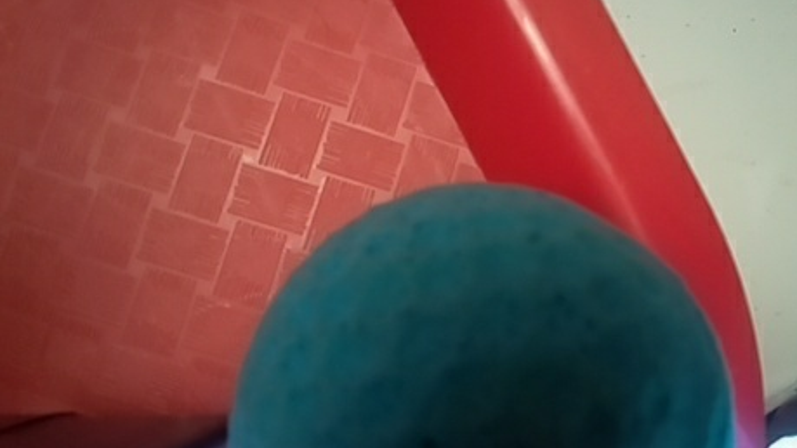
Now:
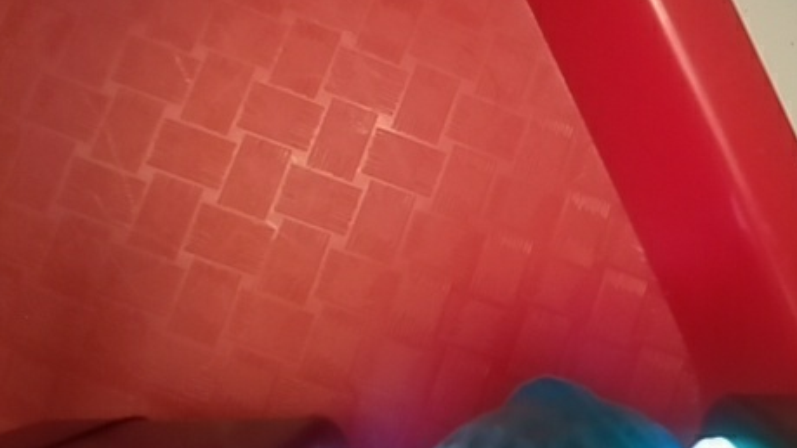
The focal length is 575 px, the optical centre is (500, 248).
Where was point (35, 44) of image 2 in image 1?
out of view
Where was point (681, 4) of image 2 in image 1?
out of view
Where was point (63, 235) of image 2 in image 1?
out of view
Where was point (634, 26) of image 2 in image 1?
out of view
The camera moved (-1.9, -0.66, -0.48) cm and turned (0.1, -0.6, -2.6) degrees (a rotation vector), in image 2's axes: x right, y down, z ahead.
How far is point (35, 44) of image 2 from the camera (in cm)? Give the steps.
Match in image 1: out of view, so can't triangulate
Depth by eye ≈ 6.7 cm
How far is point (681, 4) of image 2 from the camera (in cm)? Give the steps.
Match in image 1: out of view, so can't triangulate
Depth by eye ≈ 6.3 cm
